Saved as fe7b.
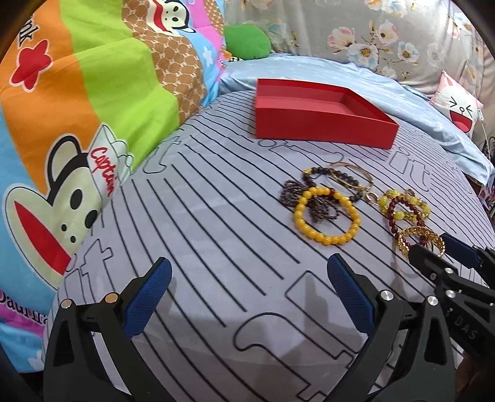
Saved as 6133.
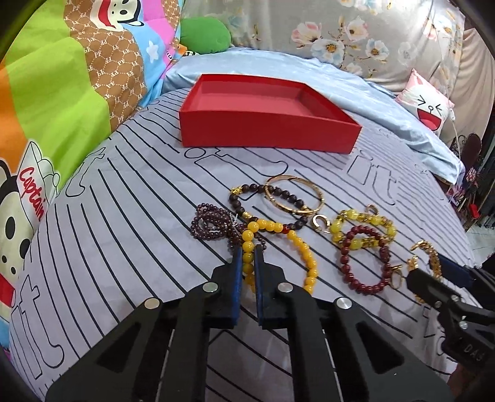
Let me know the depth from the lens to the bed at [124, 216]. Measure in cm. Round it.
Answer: 14 cm
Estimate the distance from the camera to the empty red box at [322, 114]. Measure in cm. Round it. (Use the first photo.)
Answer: 23 cm
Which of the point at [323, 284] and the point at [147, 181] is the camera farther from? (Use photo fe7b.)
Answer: the point at [147, 181]
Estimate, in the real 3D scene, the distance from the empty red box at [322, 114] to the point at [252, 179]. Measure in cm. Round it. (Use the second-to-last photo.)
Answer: 14 cm
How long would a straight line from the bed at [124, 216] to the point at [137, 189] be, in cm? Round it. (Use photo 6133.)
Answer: 3 cm
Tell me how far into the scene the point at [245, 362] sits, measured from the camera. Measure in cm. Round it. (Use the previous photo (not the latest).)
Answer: 9 cm
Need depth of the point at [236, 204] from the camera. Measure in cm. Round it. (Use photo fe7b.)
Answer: 18 cm
